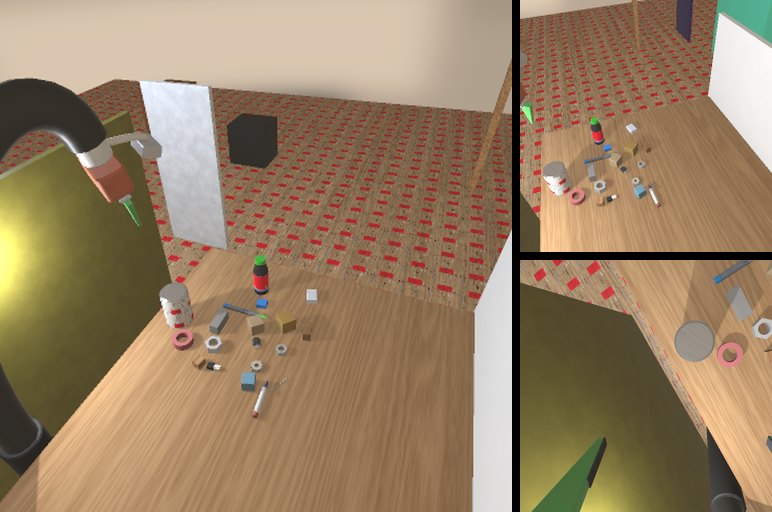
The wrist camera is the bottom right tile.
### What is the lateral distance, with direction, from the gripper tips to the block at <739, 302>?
right: 13.3 cm

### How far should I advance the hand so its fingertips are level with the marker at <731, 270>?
38.4 cm

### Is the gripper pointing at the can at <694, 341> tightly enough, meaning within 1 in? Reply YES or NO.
NO

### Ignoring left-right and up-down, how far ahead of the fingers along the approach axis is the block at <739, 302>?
35.2 cm

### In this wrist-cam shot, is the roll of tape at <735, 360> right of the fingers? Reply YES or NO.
YES

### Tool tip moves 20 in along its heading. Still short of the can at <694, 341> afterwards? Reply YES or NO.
NO

